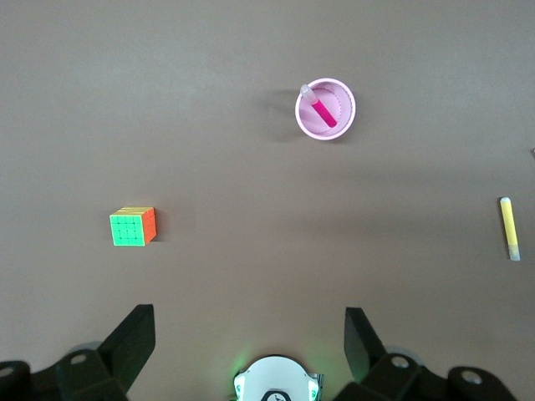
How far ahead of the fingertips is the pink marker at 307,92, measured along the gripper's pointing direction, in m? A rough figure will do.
0.32 m
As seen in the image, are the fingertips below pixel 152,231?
Yes
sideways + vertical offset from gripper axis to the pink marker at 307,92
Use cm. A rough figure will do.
Right: 6 cm, then up: 20 cm
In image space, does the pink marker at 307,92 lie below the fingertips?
No
